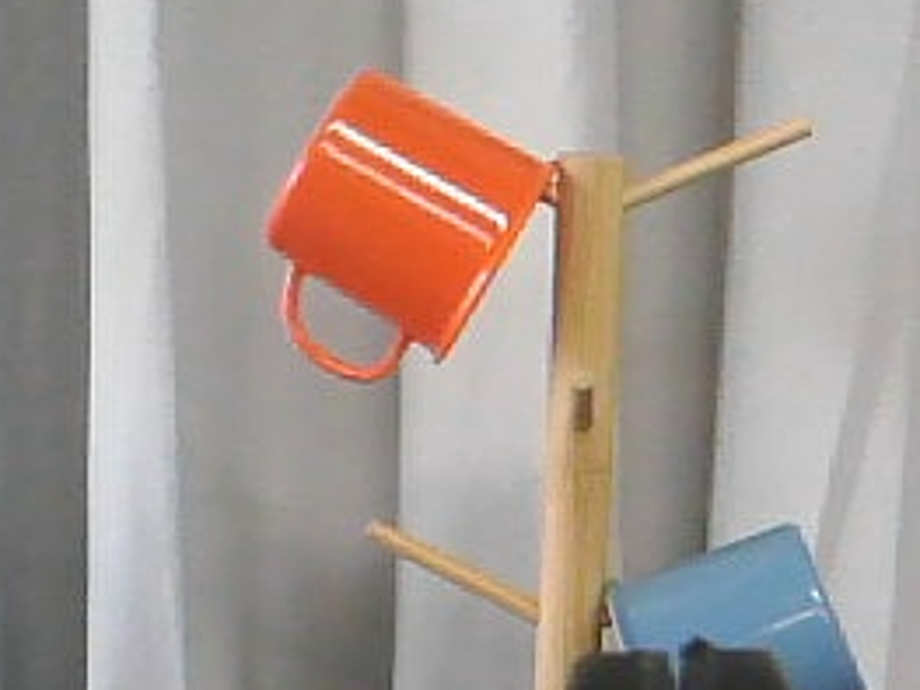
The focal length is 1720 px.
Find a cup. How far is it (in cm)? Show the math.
Position in the image: (404, 208)
Opposite edges: (291, 175), (482, 292)
Span in pixels = √((482 − 291)² + (292 − 175)²) = 224 px
Physical span ≈ 6.6 cm
Depth = focal length × physical span / span in pixels = 1720 × 6.6 / 224 = 50.7 cm
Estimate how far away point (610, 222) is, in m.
0.523
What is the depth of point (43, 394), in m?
0.750
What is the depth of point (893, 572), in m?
0.691
